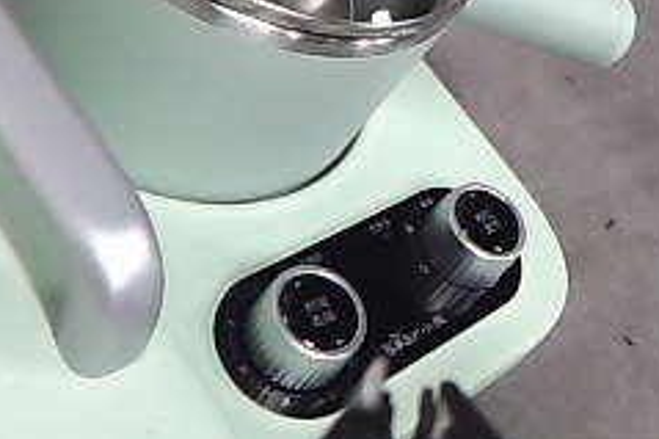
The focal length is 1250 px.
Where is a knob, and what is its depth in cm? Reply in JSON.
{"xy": [307, 318], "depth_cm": 37.8}
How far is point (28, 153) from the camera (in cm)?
30.8
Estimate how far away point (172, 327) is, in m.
0.374
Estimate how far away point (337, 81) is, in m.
0.373
